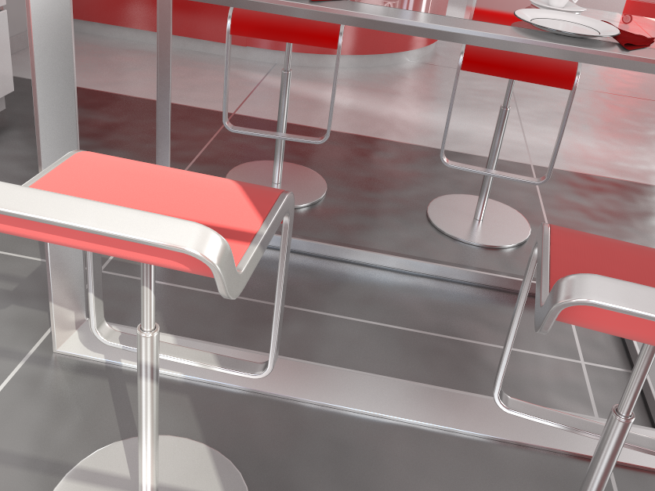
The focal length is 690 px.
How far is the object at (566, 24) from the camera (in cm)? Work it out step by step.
Edge pixels: (515, 14), (619, 32)
Actual size ≈ 22.0 cm
Size in the image = sqrt((619 - 515)^2 + (32 - 14)^2) = 106 px
Distance = focal length * actual size / size in the image = 690 * 22.0 / 106 = 143.2 cm
